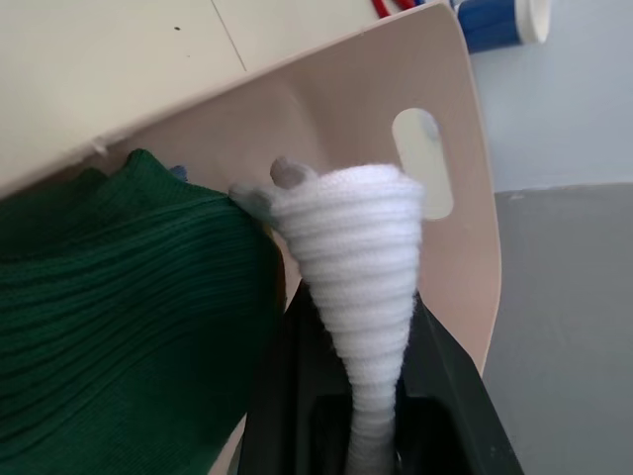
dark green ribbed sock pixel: (119, 298)
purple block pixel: Not in view
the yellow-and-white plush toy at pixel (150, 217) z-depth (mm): Can't see any yellow-and-white plush toy
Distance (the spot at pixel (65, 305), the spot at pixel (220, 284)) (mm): 32
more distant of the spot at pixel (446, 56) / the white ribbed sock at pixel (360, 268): spot at pixel (446, 56)
